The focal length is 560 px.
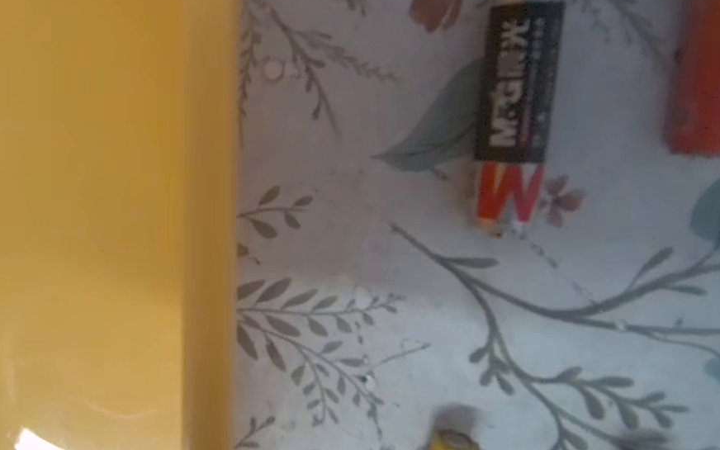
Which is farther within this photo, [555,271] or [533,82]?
[555,271]

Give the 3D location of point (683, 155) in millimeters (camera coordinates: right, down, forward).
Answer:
(66, -14, 145)

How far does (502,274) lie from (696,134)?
0.146 ft

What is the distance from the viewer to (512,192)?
129 mm

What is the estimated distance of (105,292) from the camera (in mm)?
130

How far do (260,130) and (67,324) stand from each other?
6.9 cm

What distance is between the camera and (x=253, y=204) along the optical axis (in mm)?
137

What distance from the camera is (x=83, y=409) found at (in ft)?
0.439

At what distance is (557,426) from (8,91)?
156 mm

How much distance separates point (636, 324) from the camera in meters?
0.151

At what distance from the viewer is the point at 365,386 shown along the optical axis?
14.8cm

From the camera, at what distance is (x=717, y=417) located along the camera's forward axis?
157 mm

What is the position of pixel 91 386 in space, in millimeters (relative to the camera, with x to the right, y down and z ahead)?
(-71, 40, 133)

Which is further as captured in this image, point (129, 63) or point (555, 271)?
point (555, 271)

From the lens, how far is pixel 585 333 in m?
0.150

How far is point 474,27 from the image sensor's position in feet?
0.443

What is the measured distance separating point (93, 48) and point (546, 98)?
0.326 ft

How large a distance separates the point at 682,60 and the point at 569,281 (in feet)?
0.158

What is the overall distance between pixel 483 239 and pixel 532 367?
0.032 m

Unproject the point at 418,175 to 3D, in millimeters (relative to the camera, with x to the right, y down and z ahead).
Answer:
(12, -11, 140)
